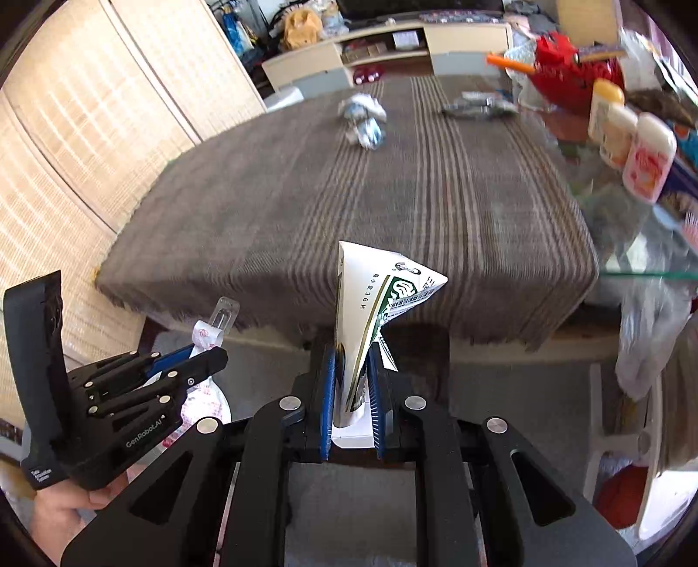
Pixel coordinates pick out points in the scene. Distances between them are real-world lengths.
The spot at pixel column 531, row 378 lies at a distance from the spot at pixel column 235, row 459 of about 0.577 meters.
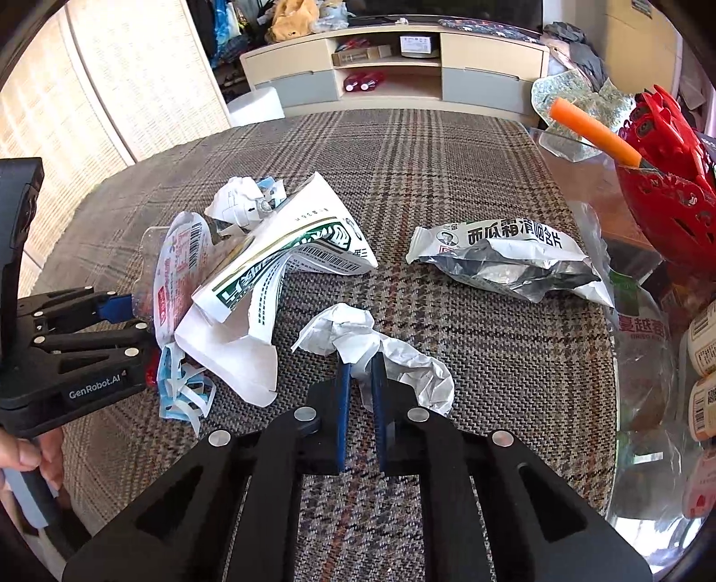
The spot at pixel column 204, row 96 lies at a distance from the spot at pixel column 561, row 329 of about 1.232 meters.
